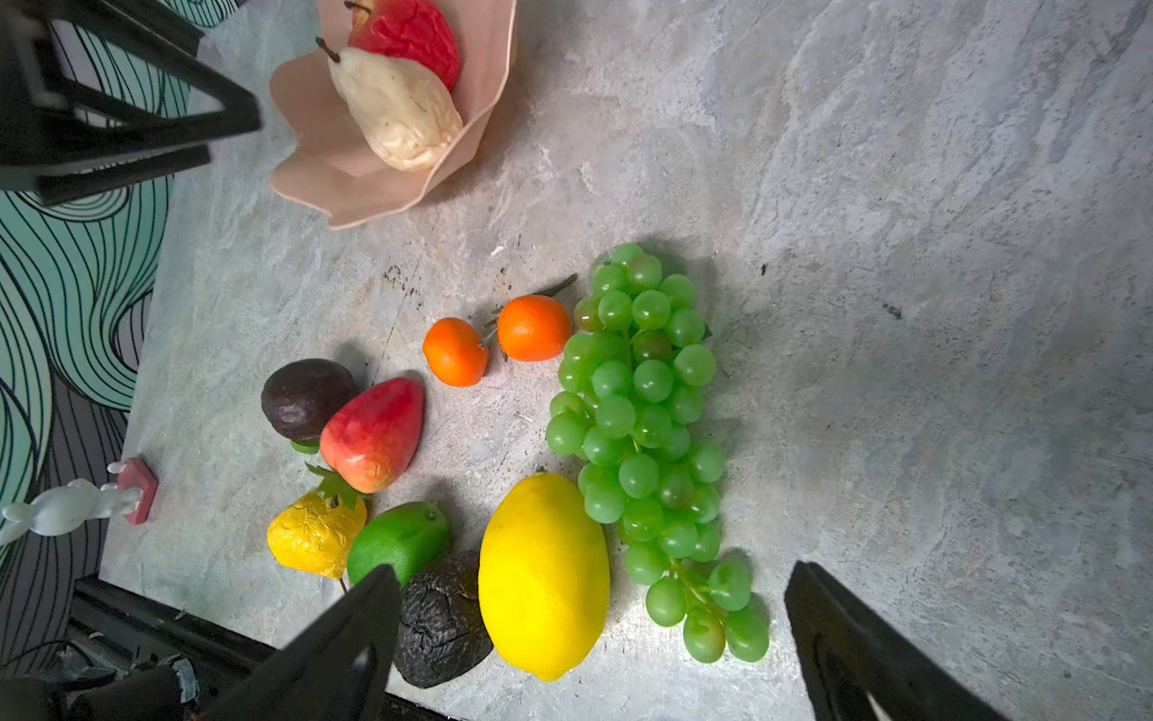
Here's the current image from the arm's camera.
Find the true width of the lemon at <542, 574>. About 62 millimeters.
